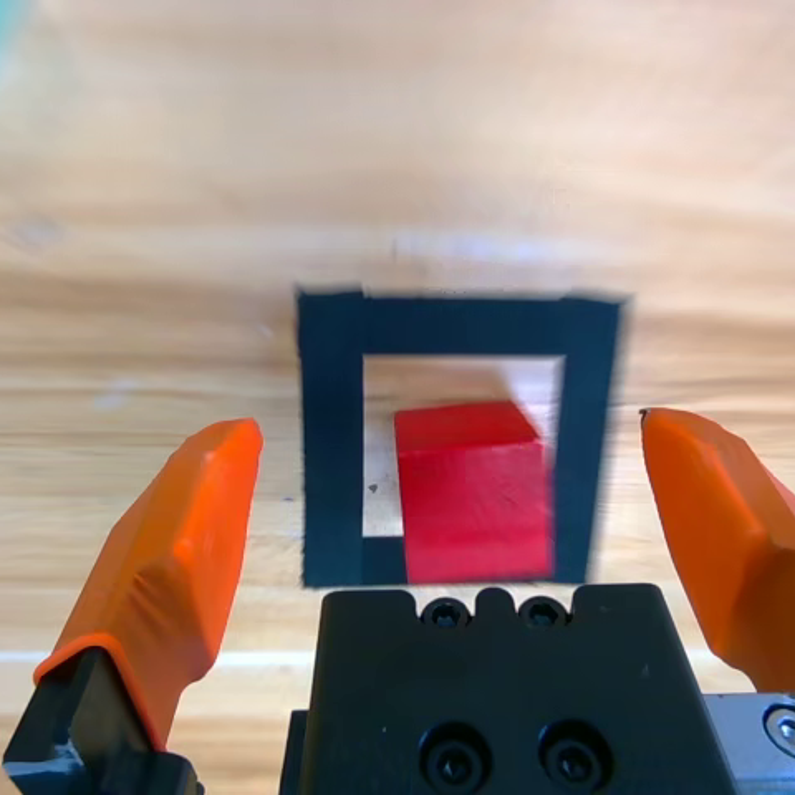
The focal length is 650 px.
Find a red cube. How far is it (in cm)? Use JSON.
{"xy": [472, 462], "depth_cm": 17.5}
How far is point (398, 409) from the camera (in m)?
0.212
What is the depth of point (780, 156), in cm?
19.5
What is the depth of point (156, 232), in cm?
19.3
